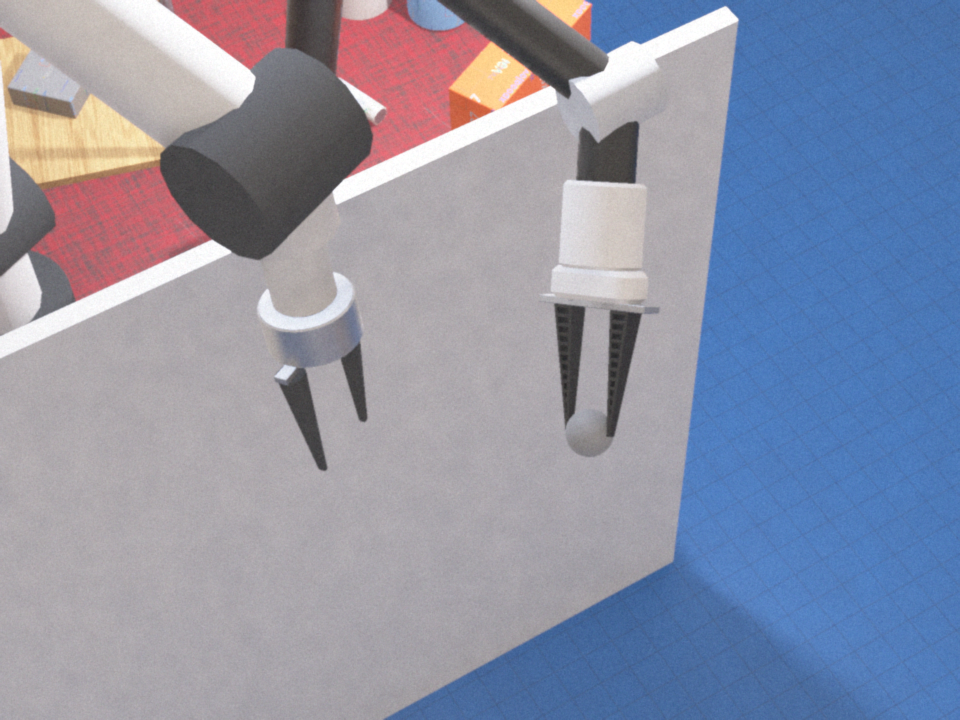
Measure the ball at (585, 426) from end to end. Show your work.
True size: about 3.9 cm
Edges: (581, 410), (594, 456)
Size in pixels = sqrt((594 - 581)^2 + (456 - 410)^2) = 48 px
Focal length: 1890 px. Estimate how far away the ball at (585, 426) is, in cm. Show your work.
Distance from the camera = focal length * true size / size in pixels = 1890 * 3.9 / 48 = 153.6 cm
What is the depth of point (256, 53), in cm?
212.9
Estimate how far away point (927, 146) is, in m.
2.990
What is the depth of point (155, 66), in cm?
136.3
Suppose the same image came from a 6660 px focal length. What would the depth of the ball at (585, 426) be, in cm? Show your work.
Distance from the camera = focal length * true size / size in pixels = 6660 * 3.9 / 48 = 541.1 cm
